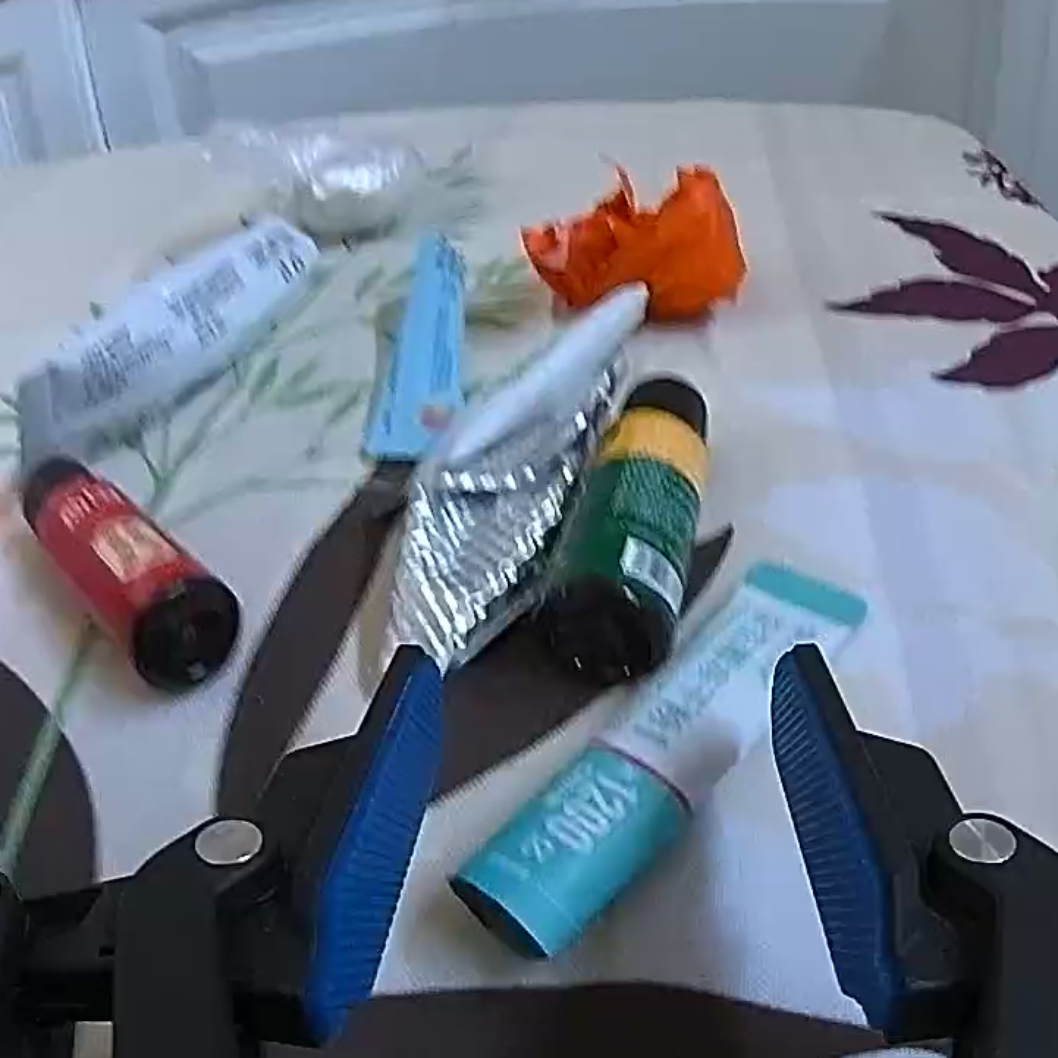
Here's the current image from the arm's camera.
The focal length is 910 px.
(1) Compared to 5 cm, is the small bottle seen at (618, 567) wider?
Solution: no
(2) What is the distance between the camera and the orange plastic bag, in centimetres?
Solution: roughly 23.9 cm
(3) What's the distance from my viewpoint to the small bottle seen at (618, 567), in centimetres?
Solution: roughly 14.3 cm
